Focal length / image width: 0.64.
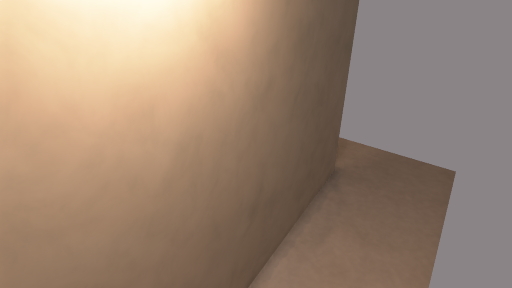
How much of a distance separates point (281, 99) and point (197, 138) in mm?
602

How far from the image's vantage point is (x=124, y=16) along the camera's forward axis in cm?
77.4

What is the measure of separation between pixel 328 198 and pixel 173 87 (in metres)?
1.926

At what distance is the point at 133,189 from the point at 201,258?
58.3cm

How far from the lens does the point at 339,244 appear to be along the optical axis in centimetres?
223.5

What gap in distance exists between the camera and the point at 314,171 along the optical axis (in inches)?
95.38

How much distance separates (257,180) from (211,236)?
0.369 m

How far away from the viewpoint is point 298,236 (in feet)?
7.534

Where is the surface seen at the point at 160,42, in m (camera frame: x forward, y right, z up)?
(0.885, -0.255, 0.271)

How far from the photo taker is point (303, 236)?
2296mm

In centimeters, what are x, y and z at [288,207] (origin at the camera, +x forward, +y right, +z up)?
(216.6, 21.3, -41.5)

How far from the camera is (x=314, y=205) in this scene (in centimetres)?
255.0

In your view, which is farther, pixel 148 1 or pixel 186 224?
pixel 186 224

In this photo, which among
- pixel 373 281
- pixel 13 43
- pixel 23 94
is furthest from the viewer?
pixel 373 281

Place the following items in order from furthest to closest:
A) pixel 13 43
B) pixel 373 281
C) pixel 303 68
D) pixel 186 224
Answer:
pixel 373 281, pixel 303 68, pixel 186 224, pixel 13 43

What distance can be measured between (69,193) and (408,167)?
2804 millimetres

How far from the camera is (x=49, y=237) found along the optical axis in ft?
2.549

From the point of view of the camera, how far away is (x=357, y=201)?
2582 millimetres

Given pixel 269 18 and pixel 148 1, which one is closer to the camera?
pixel 148 1

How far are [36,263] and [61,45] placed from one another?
0.500m

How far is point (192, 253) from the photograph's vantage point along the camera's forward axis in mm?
1332

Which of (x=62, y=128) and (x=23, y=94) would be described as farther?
(x=62, y=128)

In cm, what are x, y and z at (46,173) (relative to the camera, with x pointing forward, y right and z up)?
(72.6, -45.9, -6.5)
